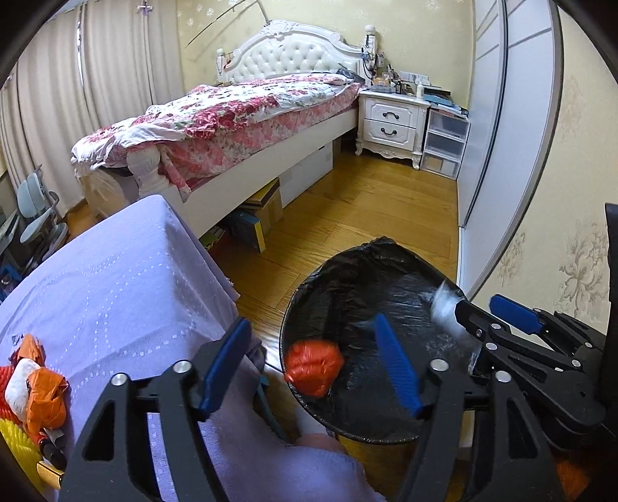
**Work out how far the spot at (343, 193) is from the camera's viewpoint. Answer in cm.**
139 cm.

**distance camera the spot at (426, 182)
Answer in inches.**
59 in.

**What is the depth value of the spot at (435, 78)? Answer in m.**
1.35 m.

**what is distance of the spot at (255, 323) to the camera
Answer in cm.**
81 cm.

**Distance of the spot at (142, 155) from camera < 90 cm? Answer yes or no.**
Yes.

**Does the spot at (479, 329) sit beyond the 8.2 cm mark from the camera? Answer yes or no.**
Yes.

